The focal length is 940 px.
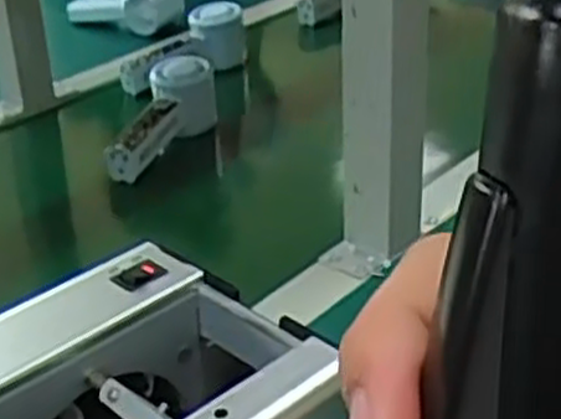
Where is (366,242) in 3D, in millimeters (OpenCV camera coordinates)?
(61, 23, 668)

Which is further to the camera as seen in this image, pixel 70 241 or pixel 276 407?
pixel 70 241

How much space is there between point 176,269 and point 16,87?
605 millimetres

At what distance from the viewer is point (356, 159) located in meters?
0.64

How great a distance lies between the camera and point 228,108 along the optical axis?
1037 mm

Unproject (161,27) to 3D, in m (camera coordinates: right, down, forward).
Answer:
(-0.146, -0.225, 1.149)

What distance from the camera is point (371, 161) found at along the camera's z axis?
0.65 m

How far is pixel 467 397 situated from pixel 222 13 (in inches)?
35.43

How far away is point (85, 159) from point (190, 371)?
1.994 feet

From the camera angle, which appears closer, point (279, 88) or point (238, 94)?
point (238, 94)

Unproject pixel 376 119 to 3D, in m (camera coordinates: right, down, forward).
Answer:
(0.065, -0.061, 0.636)

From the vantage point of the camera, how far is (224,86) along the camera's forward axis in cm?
102.2

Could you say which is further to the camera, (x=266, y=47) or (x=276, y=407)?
(x=266, y=47)

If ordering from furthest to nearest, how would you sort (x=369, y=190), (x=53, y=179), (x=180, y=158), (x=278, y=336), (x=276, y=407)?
(x=53, y=179) → (x=180, y=158) → (x=369, y=190) → (x=278, y=336) → (x=276, y=407)

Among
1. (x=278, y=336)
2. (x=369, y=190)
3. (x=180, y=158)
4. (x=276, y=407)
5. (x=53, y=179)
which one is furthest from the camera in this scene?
(x=53, y=179)

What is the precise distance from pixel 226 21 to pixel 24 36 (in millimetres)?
217

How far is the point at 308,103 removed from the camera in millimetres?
1184

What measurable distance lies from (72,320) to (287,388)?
0.10 meters

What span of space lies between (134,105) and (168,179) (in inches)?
7.03

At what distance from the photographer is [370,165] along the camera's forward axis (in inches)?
25.43

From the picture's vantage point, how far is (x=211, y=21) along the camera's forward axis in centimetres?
100.1

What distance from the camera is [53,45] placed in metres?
1.22

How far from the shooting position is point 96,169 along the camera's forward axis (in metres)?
0.97
